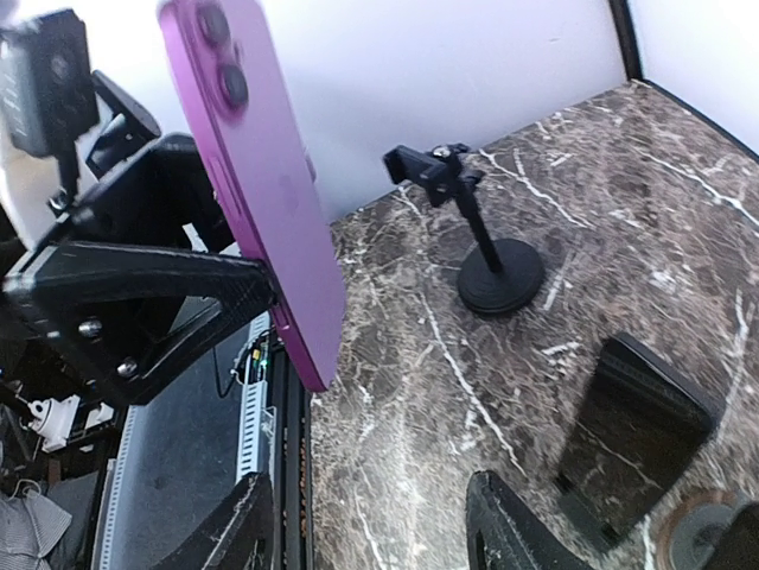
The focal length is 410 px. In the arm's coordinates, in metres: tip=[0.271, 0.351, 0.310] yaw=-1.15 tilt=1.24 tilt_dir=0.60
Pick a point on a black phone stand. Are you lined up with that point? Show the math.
Black phone stand: pixel (502, 276)
Where the gripper would land, going straight down: (529, 551)
Error right in the image ≈ 0.032 m, ignoring height (the point only appears left of the landing spot because of the viewpoint)
Error up in the image ≈ 0.304 m
Image right, in the arm's axes = (cos(yaw), sin(yaw)) = (cos(-1.15), sin(-1.15)) = (0.408, -0.913)
Image up, in the arm's axes = (-sin(yaw), cos(yaw)) = (0.913, 0.408)
Move = error right × image right + error up × image up = 0.032 × (0.408, -0.913) + 0.304 × (0.913, 0.408) = (0.291, 0.095) m
New position = tip + move = (0.271, 0.351) + (0.291, 0.095) = (0.562, 0.446) m
Length of the move = √(0.291² + 0.095²) = 0.306 m
Lined up (within 0.02 m)? 0.306 ≥ 0.02, so no
